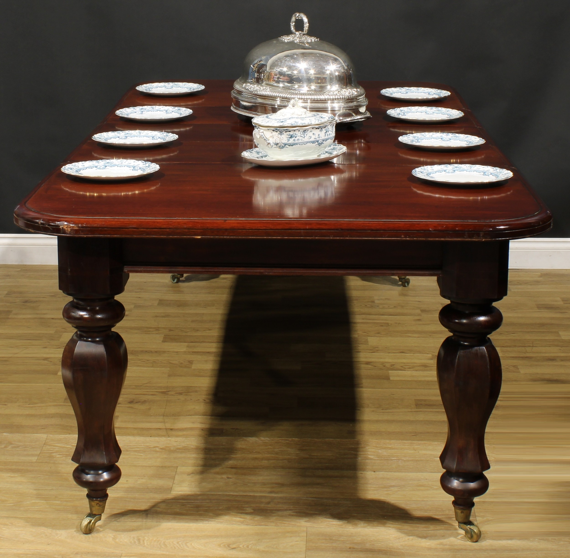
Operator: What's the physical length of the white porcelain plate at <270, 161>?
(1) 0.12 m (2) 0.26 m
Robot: 2
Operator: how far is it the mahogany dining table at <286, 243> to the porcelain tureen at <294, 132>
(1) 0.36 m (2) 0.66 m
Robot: 1
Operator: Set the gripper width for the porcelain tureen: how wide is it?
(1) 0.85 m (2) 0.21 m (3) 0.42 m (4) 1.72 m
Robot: 2
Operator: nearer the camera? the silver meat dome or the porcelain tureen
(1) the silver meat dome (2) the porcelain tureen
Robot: 2
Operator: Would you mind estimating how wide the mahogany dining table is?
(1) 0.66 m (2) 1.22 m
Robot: 2
